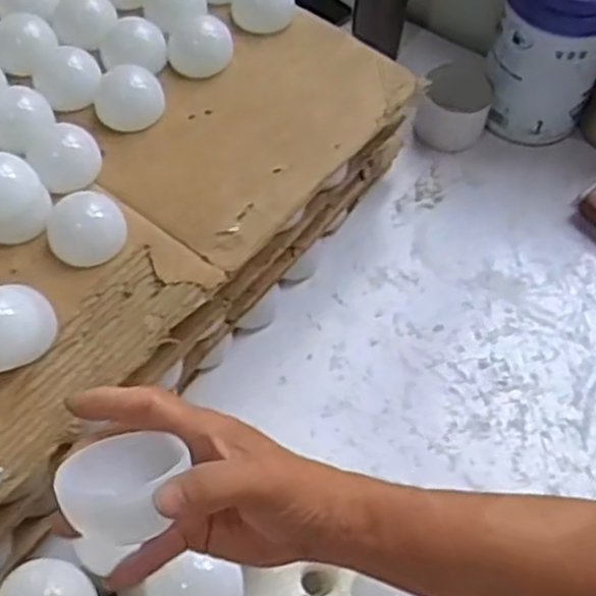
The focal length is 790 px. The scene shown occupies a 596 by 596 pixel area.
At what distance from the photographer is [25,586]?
1.688 feet

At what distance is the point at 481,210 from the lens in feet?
2.930

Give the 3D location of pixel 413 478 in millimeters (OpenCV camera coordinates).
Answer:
(105, 165, 727)

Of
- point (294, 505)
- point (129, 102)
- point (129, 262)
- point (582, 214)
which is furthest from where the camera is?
point (582, 214)

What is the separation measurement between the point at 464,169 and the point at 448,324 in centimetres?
20.2

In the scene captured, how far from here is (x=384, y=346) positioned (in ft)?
2.626

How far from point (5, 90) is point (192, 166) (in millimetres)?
190

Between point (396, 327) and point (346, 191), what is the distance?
0.151 metres

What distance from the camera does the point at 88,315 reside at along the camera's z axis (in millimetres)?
642

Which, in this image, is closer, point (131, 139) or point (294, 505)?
point (294, 505)

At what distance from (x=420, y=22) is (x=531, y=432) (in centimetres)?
59.3

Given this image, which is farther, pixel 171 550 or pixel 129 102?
pixel 129 102

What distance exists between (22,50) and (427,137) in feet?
1.499

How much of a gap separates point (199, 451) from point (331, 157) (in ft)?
1.356

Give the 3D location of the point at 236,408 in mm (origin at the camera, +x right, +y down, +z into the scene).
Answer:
(-59, 106, 761)

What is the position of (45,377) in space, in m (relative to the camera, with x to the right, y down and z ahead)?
(-0.196, 0.062, 0.607)

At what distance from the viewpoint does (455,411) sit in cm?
76.6

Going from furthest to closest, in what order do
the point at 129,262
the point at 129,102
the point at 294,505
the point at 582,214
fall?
the point at 582,214 → the point at 129,102 → the point at 129,262 → the point at 294,505

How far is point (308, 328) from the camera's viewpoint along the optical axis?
2.660 ft

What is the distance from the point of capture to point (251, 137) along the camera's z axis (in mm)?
756

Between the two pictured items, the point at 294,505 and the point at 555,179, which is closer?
the point at 294,505

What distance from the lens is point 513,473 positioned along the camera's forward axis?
0.733m

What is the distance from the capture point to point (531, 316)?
0.825 metres
